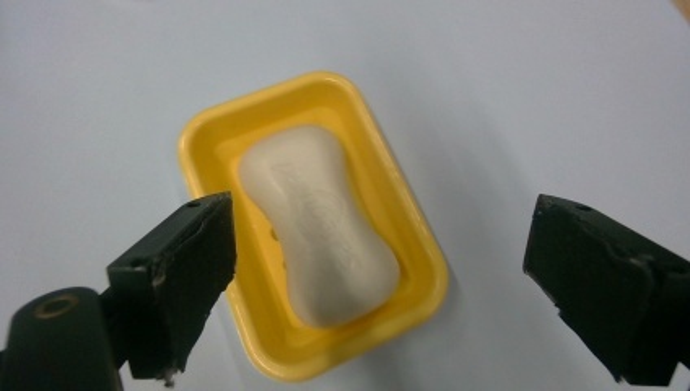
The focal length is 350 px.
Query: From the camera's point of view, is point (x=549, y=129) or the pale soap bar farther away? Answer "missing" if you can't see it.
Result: point (x=549, y=129)
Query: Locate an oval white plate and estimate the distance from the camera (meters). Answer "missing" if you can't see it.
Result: missing
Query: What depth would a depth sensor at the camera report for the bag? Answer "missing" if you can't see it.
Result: missing
